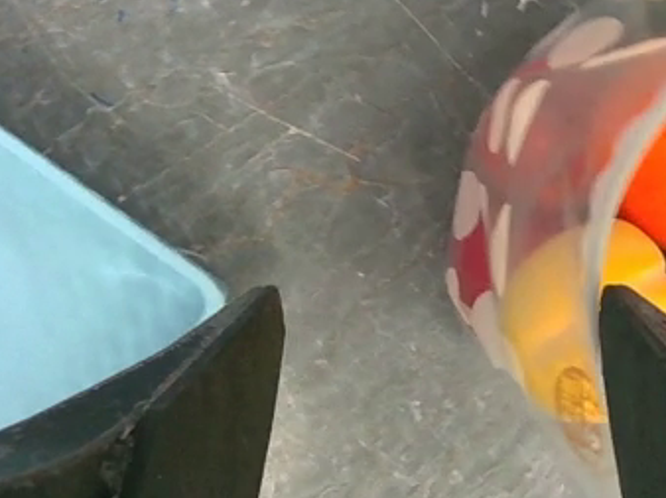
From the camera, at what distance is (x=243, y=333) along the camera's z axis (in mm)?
124

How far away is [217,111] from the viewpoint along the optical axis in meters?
0.390

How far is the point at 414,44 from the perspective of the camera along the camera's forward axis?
0.387 metres

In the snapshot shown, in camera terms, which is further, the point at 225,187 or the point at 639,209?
the point at 225,187

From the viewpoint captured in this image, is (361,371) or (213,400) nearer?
(213,400)

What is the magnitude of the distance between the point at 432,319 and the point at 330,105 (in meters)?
0.120

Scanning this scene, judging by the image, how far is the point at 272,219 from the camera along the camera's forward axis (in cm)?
38.9

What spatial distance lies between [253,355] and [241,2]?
0.975ft

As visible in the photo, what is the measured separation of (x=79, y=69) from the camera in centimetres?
39.2

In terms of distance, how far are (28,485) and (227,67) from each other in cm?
34.2

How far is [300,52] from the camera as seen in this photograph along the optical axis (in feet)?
1.274

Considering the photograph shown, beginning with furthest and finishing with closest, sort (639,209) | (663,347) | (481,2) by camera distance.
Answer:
(481,2) > (639,209) > (663,347)

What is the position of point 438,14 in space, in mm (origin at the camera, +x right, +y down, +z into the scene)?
(54, -121, 386)

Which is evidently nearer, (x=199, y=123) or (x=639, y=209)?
(x=639, y=209)

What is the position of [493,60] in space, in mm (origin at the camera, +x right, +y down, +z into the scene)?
(82, -98, 385)

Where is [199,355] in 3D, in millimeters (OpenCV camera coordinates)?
(-18, 14, 109)

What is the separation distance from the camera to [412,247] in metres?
0.388

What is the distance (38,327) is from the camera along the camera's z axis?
15.41 inches

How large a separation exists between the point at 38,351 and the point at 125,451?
13.04 inches

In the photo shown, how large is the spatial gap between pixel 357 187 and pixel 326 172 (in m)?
0.018

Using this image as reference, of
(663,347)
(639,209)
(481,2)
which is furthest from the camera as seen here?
(481,2)

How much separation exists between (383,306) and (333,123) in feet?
0.312

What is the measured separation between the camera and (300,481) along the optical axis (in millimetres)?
390
